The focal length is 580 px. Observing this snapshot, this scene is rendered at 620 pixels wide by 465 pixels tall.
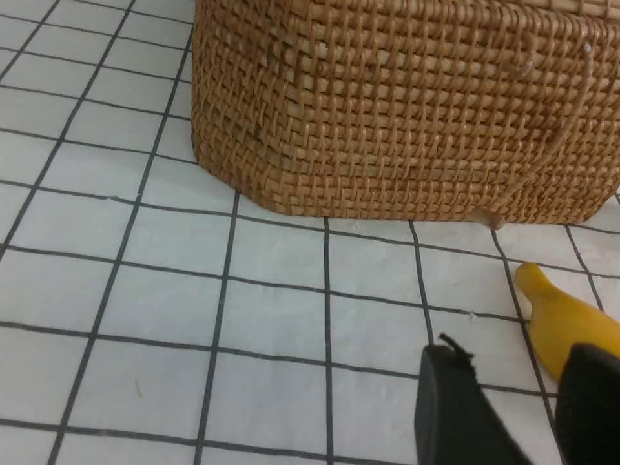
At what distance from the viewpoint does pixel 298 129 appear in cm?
25.7

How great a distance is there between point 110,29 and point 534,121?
26.7 centimetres

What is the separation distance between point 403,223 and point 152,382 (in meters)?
0.154

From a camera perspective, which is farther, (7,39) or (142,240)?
(7,39)

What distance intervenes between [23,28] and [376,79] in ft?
0.786

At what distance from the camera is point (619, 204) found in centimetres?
36.7

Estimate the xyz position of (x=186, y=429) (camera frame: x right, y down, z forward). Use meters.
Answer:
(-0.044, 0.070, 0.203)

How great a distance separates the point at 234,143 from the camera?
0.908 feet

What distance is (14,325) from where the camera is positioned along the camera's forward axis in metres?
0.216

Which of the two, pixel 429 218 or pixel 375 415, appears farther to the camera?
pixel 429 218

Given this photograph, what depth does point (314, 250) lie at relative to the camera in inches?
10.99

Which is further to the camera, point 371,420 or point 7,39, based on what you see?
point 7,39

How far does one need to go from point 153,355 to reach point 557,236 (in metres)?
0.228

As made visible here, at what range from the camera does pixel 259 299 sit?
0.251 meters

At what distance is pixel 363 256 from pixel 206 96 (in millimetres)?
108

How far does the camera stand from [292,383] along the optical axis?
0.226m

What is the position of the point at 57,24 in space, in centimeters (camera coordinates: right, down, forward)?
(-16.0, -13.2, 36.7)

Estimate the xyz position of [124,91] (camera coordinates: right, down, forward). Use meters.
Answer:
(-0.107, -0.081, 0.333)

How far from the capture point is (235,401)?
0.706 ft

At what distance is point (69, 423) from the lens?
196mm

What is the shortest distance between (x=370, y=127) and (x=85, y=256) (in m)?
0.136
